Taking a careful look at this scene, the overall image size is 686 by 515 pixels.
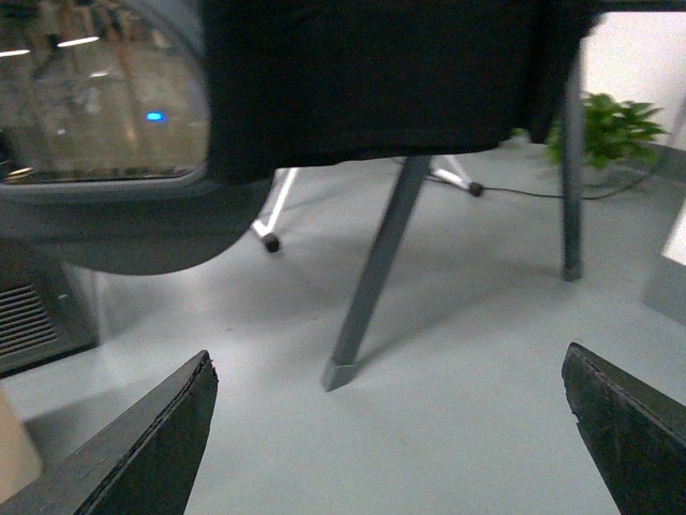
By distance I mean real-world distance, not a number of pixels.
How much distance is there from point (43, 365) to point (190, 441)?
0.965 metres

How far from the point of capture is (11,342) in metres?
0.819

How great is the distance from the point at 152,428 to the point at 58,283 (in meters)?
0.903

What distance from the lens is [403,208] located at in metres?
0.594

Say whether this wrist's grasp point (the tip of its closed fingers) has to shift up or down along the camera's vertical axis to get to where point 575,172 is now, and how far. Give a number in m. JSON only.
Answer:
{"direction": "up", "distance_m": 0.211}

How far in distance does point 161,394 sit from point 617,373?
3.57 inches

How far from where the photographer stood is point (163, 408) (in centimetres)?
7.8

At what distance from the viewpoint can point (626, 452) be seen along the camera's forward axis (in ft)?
0.263

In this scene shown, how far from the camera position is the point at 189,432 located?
0.085m

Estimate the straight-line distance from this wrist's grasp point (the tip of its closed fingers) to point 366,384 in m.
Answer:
0.700

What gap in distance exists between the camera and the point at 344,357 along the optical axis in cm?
74.2

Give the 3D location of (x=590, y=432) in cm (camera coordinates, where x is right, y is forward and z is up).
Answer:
(5.2, 9.0, -3.6)

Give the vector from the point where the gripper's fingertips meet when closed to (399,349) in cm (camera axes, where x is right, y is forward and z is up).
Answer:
(10.2, 74.2, -14.8)

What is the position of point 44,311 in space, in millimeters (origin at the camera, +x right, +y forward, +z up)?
(-582, 823, -96)

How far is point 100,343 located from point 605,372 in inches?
38.62

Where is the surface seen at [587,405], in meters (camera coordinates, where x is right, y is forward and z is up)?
(0.052, 0.090, -0.030)

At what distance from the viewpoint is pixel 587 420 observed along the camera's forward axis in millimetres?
90

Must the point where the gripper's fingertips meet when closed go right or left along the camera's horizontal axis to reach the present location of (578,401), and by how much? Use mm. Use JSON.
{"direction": "right", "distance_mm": 44}

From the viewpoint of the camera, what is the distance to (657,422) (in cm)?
7.3

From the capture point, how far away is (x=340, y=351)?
741 mm

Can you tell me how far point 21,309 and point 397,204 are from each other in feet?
2.428

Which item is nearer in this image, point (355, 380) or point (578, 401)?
point (578, 401)

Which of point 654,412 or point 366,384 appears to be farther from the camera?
point 366,384

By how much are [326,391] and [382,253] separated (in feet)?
0.924
